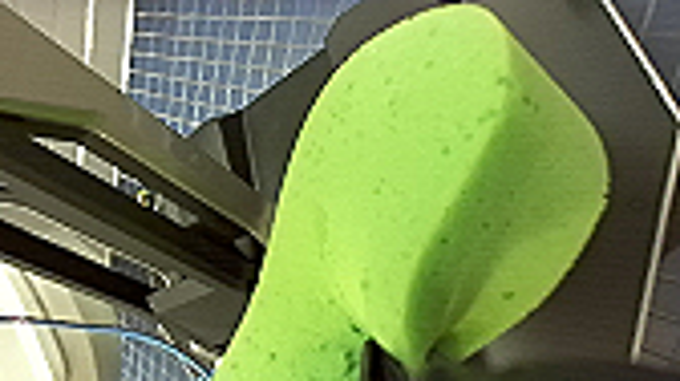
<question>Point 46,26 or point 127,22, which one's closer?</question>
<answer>point 46,26</answer>
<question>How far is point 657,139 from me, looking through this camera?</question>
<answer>about 24.3 centimetres</answer>
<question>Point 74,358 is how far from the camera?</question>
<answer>about 47.1 centimetres</answer>
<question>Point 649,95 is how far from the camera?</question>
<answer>about 24.5 centimetres</answer>
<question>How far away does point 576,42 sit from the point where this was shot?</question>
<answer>about 26.8 centimetres</answer>
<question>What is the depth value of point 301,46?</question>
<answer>about 73.9 centimetres</answer>
